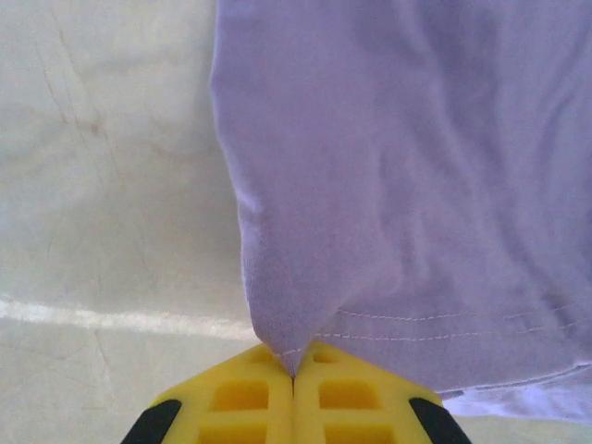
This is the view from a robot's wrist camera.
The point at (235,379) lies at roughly 70 mm from the camera.
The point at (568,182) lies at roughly 187 mm from the camera.
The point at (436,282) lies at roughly 167 mm from the camera.
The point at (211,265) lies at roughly 147 mm from the camera.
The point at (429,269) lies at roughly 166 mm from the camera.
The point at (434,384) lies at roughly 152 mm from the camera.
